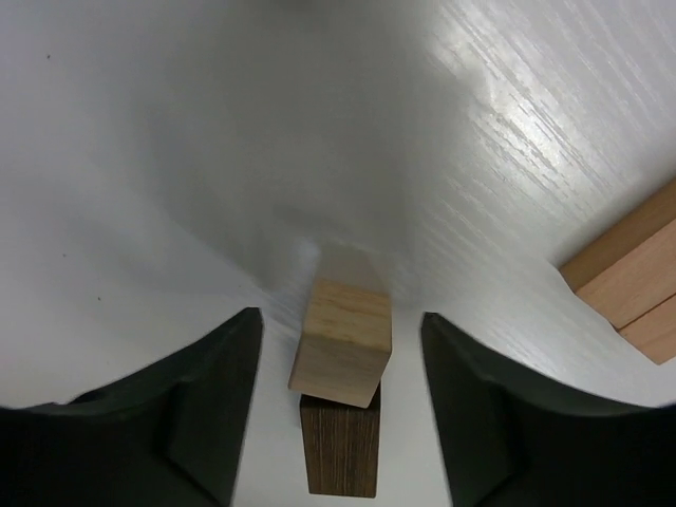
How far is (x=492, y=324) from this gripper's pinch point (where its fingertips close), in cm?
6.0

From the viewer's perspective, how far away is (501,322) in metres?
0.158

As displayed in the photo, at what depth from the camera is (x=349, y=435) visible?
0.510 ft

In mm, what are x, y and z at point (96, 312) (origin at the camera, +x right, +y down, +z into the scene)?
(-103, 22, 171)

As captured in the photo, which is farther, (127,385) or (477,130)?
(477,130)

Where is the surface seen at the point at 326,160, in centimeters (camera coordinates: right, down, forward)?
(-0.6, -3.1, 13.0)

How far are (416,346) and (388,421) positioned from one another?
1.95 inches

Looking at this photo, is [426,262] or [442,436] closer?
[442,436]

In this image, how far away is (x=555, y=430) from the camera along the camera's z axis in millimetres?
53

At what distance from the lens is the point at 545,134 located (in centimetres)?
12.1

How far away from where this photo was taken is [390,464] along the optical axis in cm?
21.2

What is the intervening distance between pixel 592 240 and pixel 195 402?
0.130m

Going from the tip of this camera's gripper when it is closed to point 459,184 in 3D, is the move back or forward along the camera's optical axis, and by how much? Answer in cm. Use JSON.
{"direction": "back", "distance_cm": 1.8}

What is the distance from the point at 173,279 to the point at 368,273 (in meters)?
0.074

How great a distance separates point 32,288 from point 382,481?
0.189 m

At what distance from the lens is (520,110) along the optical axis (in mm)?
118

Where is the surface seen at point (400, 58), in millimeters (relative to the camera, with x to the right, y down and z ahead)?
(15, -55, 113)

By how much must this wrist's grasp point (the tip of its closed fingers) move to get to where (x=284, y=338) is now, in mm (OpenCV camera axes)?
(-22, 11, 22)

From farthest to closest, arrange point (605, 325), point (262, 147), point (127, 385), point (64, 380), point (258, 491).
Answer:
1. point (258, 491)
2. point (64, 380)
3. point (605, 325)
4. point (262, 147)
5. point (127, 385)

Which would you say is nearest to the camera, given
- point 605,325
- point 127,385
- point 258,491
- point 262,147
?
point 127,385

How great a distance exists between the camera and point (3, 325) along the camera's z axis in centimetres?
17.9

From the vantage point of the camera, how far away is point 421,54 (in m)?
0.112

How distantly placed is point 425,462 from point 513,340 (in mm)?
88

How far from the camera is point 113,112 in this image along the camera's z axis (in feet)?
0.415

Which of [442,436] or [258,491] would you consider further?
[258,491]

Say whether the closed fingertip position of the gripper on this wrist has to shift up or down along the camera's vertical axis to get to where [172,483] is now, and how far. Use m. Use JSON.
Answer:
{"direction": "down", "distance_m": 0.018}

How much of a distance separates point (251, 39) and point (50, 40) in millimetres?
58
